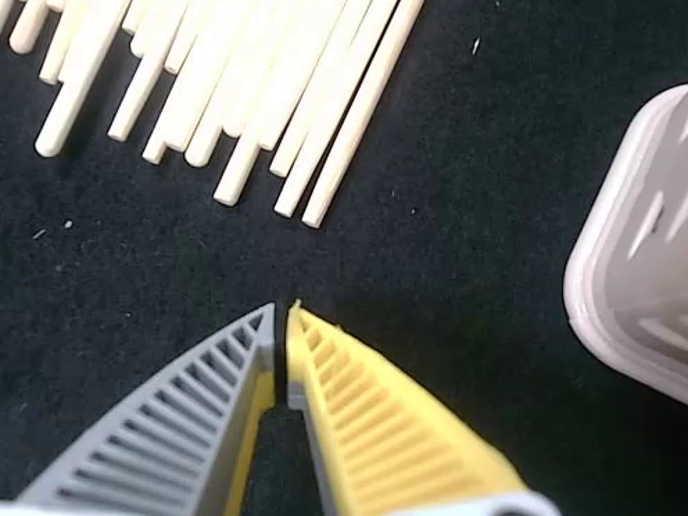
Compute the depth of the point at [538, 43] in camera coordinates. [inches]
6.4 in.

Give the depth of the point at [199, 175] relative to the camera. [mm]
158 mm.

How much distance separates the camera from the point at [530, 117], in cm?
15.9 cm.

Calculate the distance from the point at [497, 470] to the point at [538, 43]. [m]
0.116 m.

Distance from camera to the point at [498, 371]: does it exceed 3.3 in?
Yep.

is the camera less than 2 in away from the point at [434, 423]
Nope.

